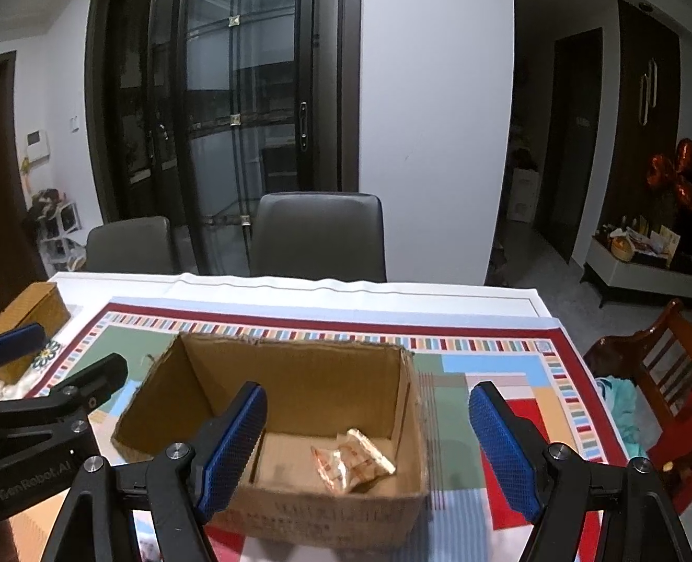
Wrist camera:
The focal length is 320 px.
Q1. Please compute the straight-line distance between pixel (x=616, y=268) and pixel (x=240, y=178).
[A] 7.05 metres
[B] 4.03 metres
[C] 1.31 metres
[D] 2.30 metres
A1. [D] 2.30 metres

Q2. Please tell me the depth of pixel (x=531, y=128) as seen from the camera.
[A] 2.81 metres
[B] 5.44 metres
A2. [A] 2.81 metres

Q3. What's the range from the camera to pixel (x=616, y=268)?
[A] 1.55 metres
[B] 9.39 metres
[C] 5.15 metres
[D] 2.82 metres
A3. [A] 1.55 metres

Q4. Give an estimate of the distance between pixel (x=556, y=68) and pixel (x=469, y=458).
[A] 3.47 metres
[B] 4.98 metres
[C] 7.16 metres
[D] 10.29 metres
A4. [A] 3.47 metres

Q5. What's the depth to pixel (x=430, y=155)?
[A] 4.53 metres
[B] 2.31 metres
[C] 1.18 metres
A5. [C] 1.18 metres

Q6. What distance is pixel (x=240, y=178) from the camera at?
[A] 2.18 metres
[B] 1.00 metres
[C] 0.68 metres
[D] 1.48 metres
A6. [D] 1.48 metres

Q7. which of pixel (x=556, y=68) and pixel (x=469, y=458) does the camera see from farther away
[A] pixel (x=469, y=458)
[B] pixel (x=556, y=68)
A7. [B] pixel (x=556, y=68)

